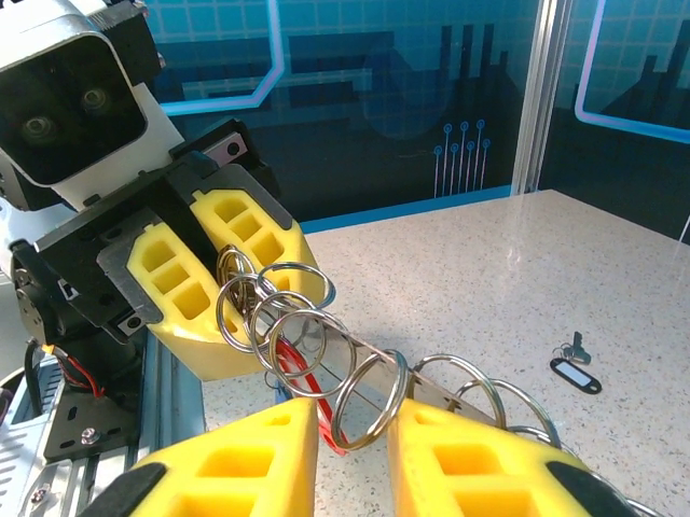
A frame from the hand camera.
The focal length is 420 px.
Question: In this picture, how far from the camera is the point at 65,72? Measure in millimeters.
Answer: 118 millimeters.

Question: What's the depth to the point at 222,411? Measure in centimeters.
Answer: 38.1 centimeters.

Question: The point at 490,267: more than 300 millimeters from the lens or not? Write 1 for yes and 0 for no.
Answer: 1

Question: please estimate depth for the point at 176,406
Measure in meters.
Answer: 0.396 meters.

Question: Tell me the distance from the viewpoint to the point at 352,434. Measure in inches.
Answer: 13.9 inches.

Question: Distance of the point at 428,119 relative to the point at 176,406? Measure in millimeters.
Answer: 629 millimeters.

